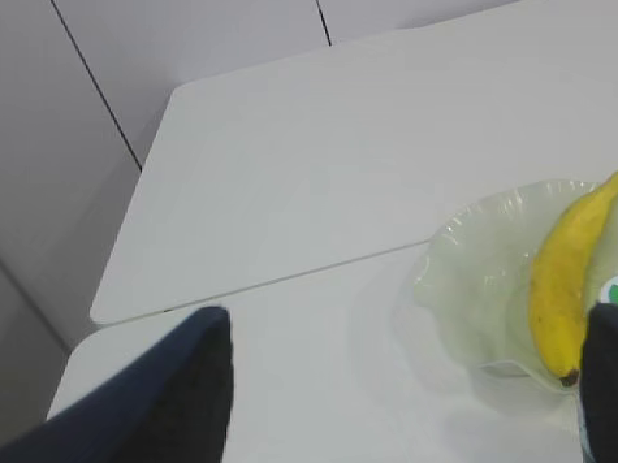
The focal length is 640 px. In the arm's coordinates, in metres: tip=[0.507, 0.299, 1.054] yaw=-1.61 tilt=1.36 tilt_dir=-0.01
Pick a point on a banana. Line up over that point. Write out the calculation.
Banana: pixel (565, 278)
Where the gripper would land: below the image
Error right in the image ≈ 0.083 m
Error up in the image ≈ 0.273 m
Image right, in the arm's axes = (cos(yaw), sin(yaw)) = (cos(-1.61), sin(-1.61)) = (-0.039, -0.999)
Image up, in the arm's axes = (-sin(yaw), cos(yaw)) = (0.999, -0.039)
Move = error right × image right + error up × image up = 0.083 × (-0.039, -0.999) + 0.273 × (0.999, -0.039) = (0.269, -0.094) m
Target = tip + move = (0.507, 0.299) + (0.269, -0.094) = (0.776, 0.205) m
Length of the move = √(0.269² + (-0.094)²) = 0.285 m
Lined up before moving (within 0.02 m)? 0.285 ≥ 0.02, so no
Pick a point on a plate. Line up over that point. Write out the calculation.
Plate: pixel (478, 273)
Where the gripper would land: below the image
Error right in the image ≈ 0.022 m
Error up in the image ≈ 0.323 m
Image right, in the arm's axes = (cos(yaw), sin(yaw)) = (cos(-1.61), sin(-1.61)) = (-0.039, -0.999)
Image up, in the arm's axes = (-sin(yaw), cos(yaw)) = (0.999, -0.039)
Move = error right × image right + error up × image up = 0.022 × (-0.039, -0.999) + 0.323 × (0.999, -0.039) = (0.322, -0.035) m
Target = tip + move = (0.507, 0.299) + (0.322, -0.035) = (0.829, 0.264) m
Length of the move = √(0.322² + (-0.035)²) = 0.324 m
Lined up before moving (within 0.02 m)? 0.324 ≥ 0.02, so no
